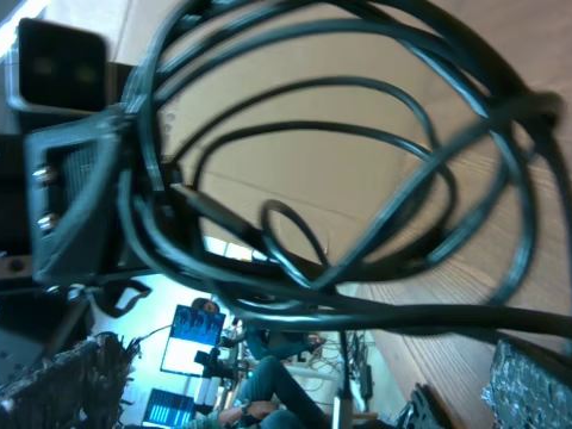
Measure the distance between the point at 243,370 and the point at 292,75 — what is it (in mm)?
2009

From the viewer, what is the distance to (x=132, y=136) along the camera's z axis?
131 mm

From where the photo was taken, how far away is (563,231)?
16.46 inches

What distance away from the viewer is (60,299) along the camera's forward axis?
27.5 centimetres

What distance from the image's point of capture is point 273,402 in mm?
2034

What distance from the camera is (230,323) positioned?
110.57 inches

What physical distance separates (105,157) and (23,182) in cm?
7.4

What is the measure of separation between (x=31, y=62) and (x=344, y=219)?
0.80 metres

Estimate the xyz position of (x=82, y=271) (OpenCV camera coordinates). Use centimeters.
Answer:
(-8.4, 2.4, 16.7)

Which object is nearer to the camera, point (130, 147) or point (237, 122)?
point (130, 147)

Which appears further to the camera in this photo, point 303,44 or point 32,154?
point 303,44

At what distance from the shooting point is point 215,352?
2.56m

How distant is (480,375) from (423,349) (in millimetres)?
144

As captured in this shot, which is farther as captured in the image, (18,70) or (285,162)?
(285,162)

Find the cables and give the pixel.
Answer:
[415, 316]

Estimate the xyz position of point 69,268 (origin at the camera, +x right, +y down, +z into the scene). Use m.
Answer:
(-0.087, 0.022, 0.163)

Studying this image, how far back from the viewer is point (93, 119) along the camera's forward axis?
14.5 centimetres

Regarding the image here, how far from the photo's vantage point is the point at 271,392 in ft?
6.69
